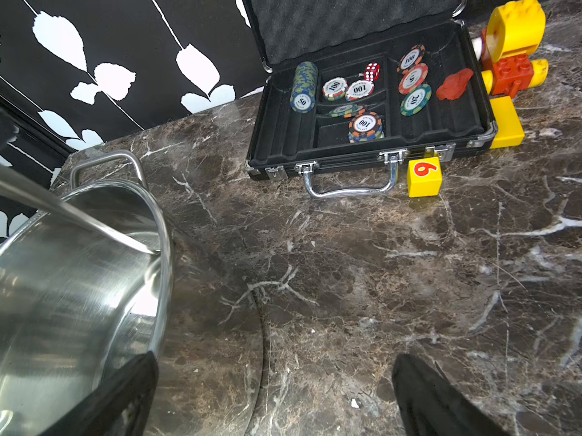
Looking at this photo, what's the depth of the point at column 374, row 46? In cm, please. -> about 37.2 cm
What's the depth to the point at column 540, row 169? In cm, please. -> about 26.3 cm
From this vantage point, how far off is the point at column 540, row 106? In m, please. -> about 0.291 m
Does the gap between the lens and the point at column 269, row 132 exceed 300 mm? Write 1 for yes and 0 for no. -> 1
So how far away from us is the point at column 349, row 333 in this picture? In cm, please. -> about 24.4 cm
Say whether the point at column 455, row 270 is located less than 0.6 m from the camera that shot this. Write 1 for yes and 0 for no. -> 1
